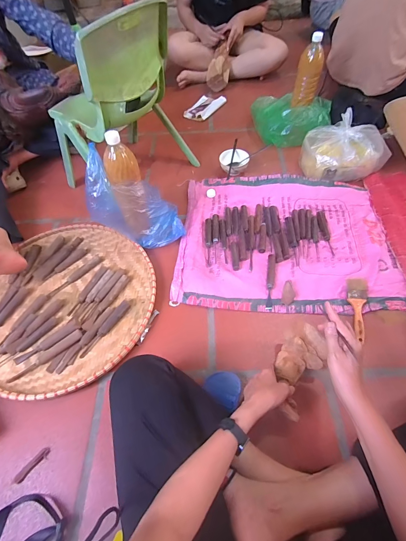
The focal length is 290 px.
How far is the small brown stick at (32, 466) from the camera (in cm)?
57.1
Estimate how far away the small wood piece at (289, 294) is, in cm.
74.4
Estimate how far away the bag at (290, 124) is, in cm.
116.5
